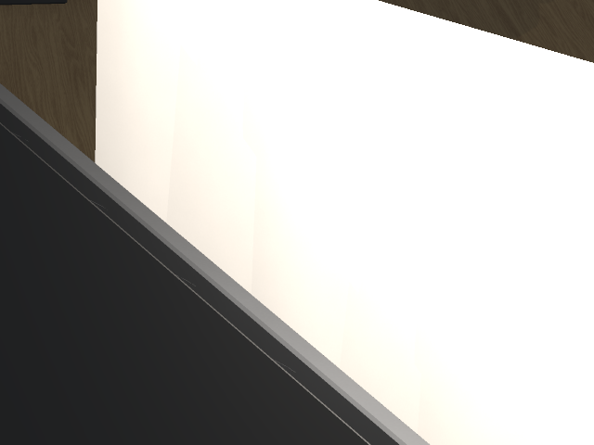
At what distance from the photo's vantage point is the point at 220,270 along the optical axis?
0.898m

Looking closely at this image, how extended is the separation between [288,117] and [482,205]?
101mm

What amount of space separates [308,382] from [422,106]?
11.53 inches

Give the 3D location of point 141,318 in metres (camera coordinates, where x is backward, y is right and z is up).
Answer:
(-0.944, -0.054, -0.033)

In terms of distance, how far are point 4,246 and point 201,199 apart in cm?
17.5

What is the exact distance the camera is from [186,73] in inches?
46.88

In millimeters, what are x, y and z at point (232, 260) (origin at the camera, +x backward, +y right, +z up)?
(-1207, -28, -17)

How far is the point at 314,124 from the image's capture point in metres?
1.152

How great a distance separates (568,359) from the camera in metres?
1.106

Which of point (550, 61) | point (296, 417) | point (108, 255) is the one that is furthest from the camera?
point (550, 61)

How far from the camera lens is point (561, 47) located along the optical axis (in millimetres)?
4428

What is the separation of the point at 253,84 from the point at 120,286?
0.231 m

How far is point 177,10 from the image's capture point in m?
1.182

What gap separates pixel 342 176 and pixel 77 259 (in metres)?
0.196

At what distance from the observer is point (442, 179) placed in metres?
1.119

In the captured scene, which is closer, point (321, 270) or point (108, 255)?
point (108, 255)

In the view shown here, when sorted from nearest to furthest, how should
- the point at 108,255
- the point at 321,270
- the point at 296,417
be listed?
1. the point at 296,417
2. the point at 108,255
3. the point at 321,270

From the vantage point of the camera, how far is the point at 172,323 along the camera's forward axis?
0.922m

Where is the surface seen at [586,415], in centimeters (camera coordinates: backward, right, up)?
(-110.9, 11.7, -7.9)

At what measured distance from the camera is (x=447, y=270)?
1.131 metres

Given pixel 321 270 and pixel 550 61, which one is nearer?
pixel 550 61

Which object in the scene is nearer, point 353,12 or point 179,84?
point 353,12

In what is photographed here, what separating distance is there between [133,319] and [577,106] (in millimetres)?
217
